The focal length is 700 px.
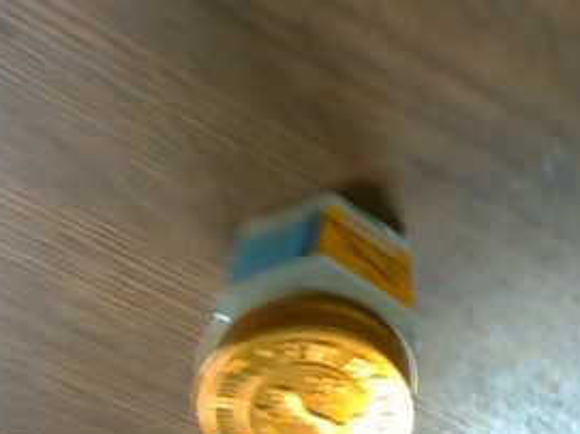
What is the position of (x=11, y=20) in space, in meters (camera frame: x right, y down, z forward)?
(-0.057, -0.041, 0.153)

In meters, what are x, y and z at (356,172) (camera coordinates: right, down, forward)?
(0.015, -0.010, 0.158)

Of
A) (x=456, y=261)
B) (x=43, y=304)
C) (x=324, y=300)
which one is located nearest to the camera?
(x=324, y=300)

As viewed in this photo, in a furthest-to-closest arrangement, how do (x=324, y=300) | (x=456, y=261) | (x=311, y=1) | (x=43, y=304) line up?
1. (x=43, y=304)
2. (x=456, y=261)
3. (x=311, y=1)
4. (x=324, y=300)

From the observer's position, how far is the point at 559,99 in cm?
14.4

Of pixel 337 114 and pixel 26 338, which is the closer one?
pixel 337 114

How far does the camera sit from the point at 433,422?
0.19m

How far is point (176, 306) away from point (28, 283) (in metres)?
0.04

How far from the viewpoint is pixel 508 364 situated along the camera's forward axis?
6.91 inches

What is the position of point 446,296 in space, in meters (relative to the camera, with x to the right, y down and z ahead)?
(0.039, 0.020, 0.169)

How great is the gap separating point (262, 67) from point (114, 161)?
41 mm

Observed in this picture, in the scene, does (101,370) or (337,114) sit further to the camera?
(101,370)

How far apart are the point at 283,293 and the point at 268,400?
19 mm

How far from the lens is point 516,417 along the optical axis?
18.3 cm

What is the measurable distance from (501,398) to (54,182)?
125mm

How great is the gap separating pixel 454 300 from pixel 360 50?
0.07 meters

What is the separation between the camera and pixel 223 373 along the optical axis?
12.2 cm

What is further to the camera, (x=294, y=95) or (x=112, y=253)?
(x=112, y=253)

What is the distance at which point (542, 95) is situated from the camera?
144 mm

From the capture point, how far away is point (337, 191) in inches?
6.31

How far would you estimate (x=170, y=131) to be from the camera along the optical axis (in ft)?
0.52

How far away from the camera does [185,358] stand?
0.19 m

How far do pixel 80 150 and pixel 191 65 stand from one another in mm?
33
